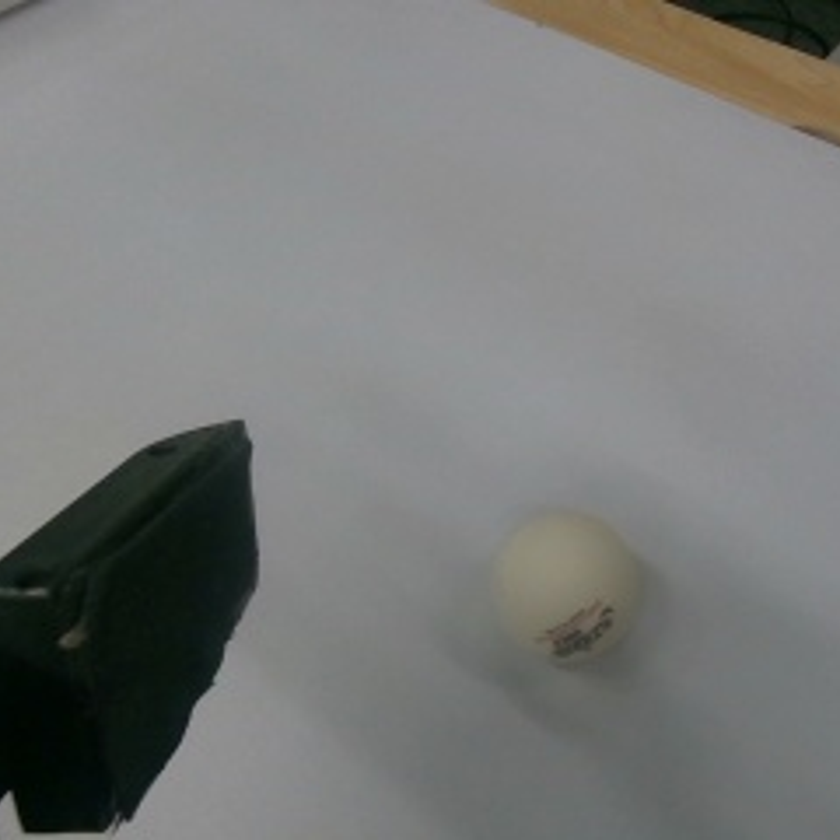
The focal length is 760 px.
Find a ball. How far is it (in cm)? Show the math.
Pixel: (568, 586)
Opposite edges: (511, 534), (618, 641)
Size in the image = √((618 − 511)² + (641 − 534)²) = 151 px
Physical size ≈ 3.8 cm
Distance = focal length × physical size ÷ size in the image = 760 × 3.8 ÷ 151 = 19.1 cm
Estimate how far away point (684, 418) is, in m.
0.262
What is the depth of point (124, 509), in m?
0.069
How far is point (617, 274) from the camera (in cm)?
29.9
